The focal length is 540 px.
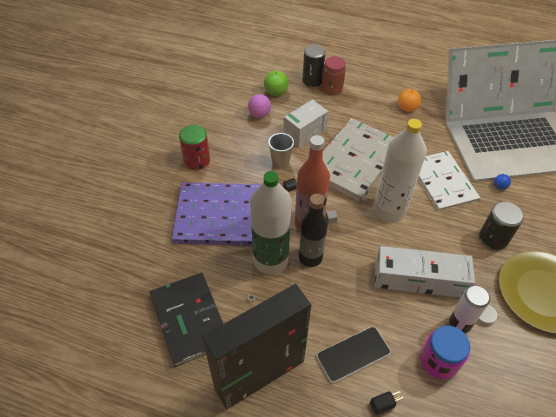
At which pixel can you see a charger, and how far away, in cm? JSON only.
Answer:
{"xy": [384, 402], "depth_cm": 108.4}

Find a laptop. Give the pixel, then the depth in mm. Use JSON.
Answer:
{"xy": [503, 109], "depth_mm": 1617}

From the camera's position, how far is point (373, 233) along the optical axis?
1.374m

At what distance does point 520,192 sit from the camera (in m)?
1.462

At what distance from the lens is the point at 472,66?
5.108ft

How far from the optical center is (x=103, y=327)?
1.209m

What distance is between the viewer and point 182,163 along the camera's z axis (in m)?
1.511

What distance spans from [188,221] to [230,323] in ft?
1.601

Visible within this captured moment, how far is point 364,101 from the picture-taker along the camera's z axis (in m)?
1.679

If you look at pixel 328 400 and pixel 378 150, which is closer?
pixel 328 400

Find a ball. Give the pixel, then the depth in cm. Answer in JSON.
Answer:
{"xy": [502, 182], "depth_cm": 143.6}

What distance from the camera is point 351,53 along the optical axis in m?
1.825

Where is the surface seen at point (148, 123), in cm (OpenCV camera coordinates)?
(-38.7, -25.4, 160.7)

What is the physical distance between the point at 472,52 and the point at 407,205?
1.752 feet

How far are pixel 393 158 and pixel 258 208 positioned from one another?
1.130 feet

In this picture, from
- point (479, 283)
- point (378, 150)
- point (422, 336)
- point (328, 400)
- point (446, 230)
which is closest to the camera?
point (328, 400)

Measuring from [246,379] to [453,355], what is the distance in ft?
1.375

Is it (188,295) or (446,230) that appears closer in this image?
(188,295)

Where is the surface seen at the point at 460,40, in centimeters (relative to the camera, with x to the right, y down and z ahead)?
(63.8, -58.9, 187.7)

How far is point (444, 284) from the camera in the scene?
1.227m

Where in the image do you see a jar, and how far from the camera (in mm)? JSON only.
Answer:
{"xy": [334, 76], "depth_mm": 1628}
